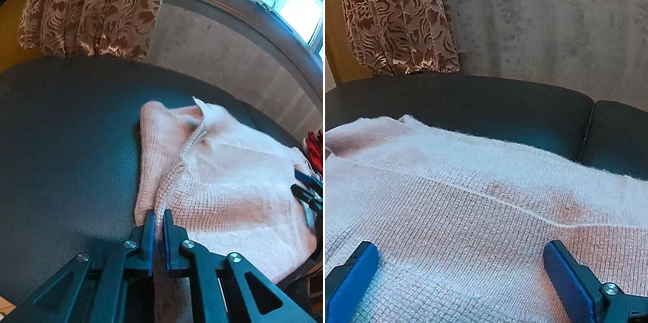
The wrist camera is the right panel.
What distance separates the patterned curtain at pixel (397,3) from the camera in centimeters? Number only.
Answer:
44.3
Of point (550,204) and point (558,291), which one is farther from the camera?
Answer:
point (550,204)
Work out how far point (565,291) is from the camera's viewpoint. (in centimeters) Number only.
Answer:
9.2
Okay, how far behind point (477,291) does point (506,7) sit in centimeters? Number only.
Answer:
36.7
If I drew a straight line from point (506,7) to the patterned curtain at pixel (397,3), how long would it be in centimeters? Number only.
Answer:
29.3
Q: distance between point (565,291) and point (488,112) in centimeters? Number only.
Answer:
29.1
